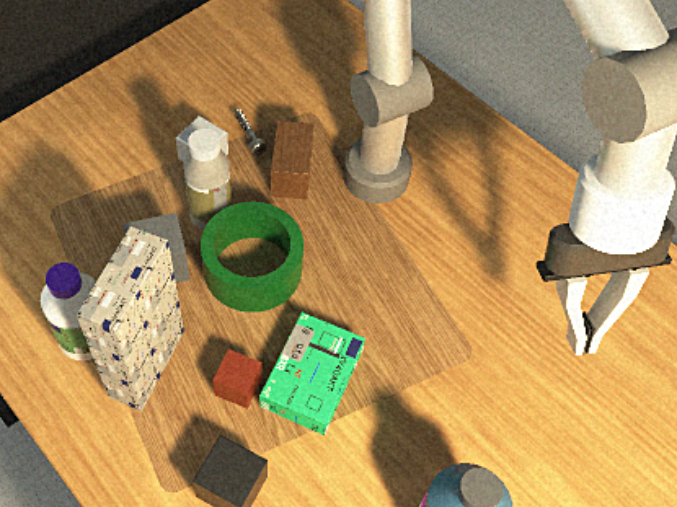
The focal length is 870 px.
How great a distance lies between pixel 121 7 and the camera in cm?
111.4

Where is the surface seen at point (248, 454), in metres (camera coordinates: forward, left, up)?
(0.734, 0.076, -0.170)

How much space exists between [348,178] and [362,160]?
0.027 meters

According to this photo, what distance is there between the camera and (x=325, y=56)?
1051 mm

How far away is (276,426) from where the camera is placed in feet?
2.617

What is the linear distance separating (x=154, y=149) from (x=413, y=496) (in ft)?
1.529

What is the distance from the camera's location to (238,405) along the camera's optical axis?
805 mm

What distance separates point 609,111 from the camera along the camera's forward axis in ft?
1.796

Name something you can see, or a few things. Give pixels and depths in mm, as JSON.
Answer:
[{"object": "box", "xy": [132, 317], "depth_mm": 681}, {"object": "bottle", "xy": [66, 305], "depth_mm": 742}, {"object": "block", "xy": [291, 160], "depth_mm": 905}]

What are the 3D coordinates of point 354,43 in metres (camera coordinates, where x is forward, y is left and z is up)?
(1.065, -0.019, 0.258)

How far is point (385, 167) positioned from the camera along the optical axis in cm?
90.6

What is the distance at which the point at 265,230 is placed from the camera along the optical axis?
0.890 metres

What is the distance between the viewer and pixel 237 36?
106.0cm

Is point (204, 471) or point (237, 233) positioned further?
point (237, 233)

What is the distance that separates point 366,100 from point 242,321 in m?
0.246

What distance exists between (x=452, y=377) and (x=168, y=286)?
11.20 inches
